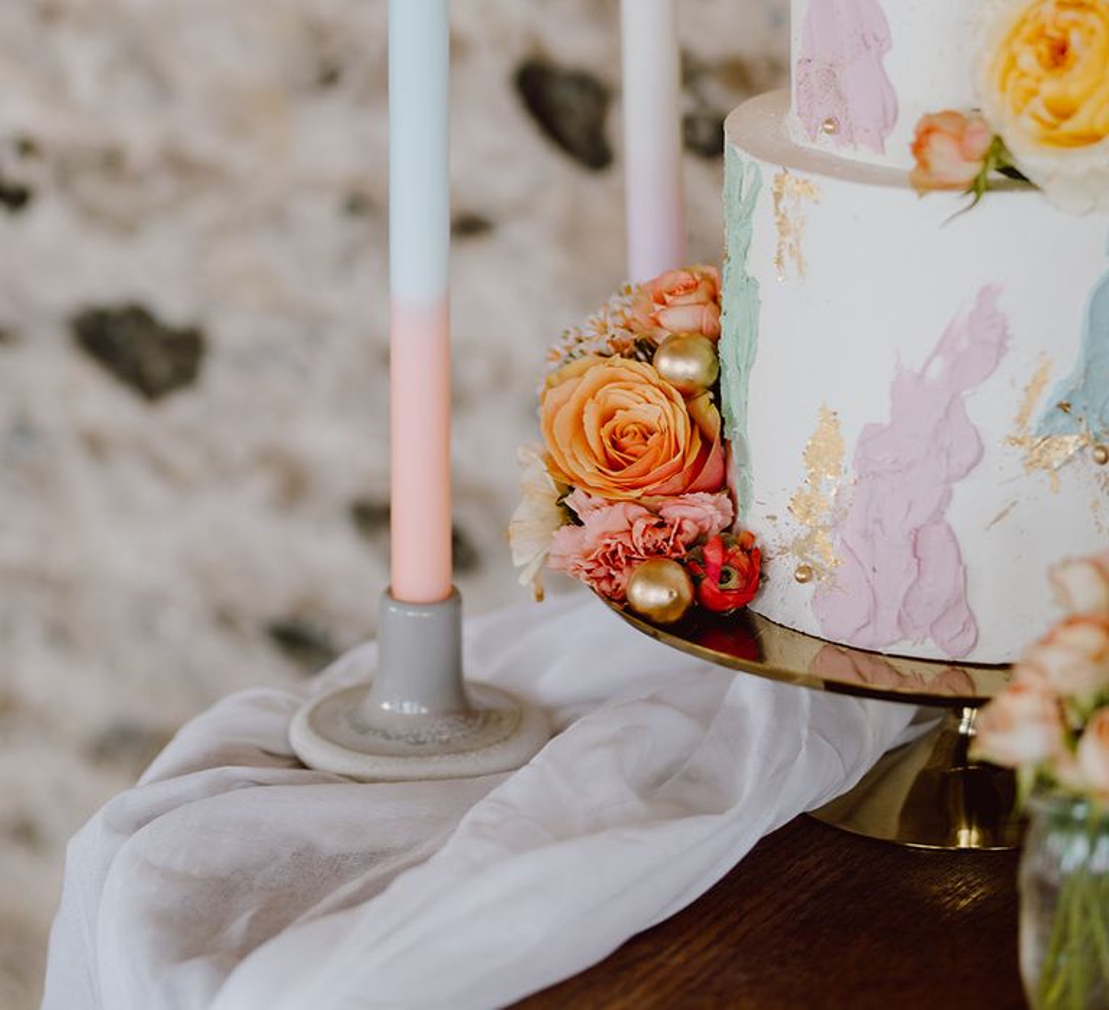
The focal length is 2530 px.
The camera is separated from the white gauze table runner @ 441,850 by 33.3in.
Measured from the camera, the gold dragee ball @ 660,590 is 34.7in away.
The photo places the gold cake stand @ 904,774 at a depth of 36.9in.
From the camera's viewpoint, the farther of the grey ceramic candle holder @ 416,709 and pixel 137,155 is pixel 137,155.
